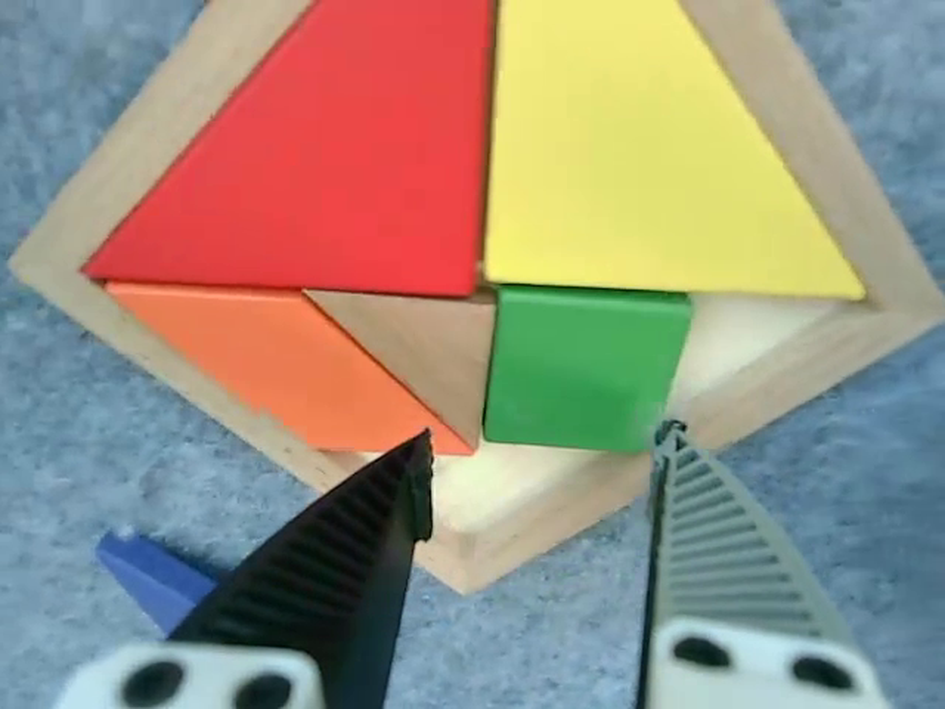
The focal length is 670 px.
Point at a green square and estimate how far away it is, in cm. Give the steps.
Position in the image: (583, 362)
Edge pixels: (490, 360), (676, 374)
Span in the image = √((676 − 490)² + (374 − 360)²) = 187 px
Physical span ≈ 3.5 cm
Distance from the camera = focal length × physical span / span in the image = 670 × 3.5 / 187 = 12.5 cm
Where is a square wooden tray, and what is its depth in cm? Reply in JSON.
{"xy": [510, 532], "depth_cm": 15.7}
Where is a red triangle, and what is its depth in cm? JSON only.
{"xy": [340, 163], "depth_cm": 10.6}
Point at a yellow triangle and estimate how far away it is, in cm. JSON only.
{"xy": [635, 148], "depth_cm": 10.6}
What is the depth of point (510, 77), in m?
0.100
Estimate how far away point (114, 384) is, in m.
0.142
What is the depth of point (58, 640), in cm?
18.8
